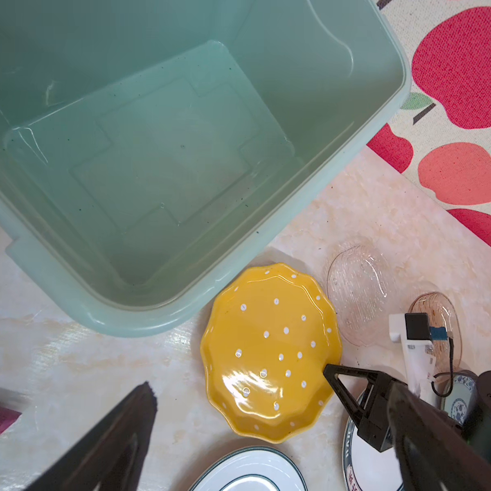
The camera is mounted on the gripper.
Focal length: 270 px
nearest to the jaws — the yellow plate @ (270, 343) or the mint-green plastic bin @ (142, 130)? Reply in plain English. -> The nearer one: the yellow plate.
